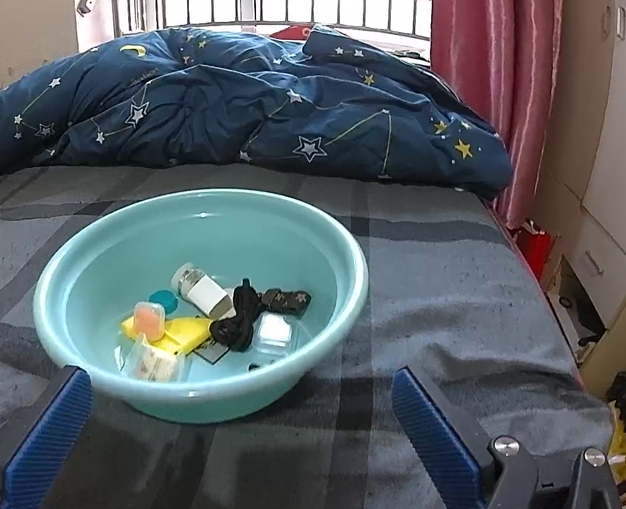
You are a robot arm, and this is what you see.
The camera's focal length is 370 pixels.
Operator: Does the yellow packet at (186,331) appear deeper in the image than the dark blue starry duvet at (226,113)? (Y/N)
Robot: N
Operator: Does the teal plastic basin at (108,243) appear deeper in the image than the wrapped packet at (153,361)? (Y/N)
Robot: Y
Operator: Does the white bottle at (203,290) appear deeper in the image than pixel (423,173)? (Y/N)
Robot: N
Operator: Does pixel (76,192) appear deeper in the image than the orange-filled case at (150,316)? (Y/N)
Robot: Y
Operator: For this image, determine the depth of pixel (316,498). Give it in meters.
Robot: In this image, the depth of pixel (316,498) is roughly 0.208 meters.
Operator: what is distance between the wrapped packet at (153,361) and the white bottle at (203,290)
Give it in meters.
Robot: distance from the wrapped packet at (153,361) to the white bottle at (203,290) is roughly 0.096 meters
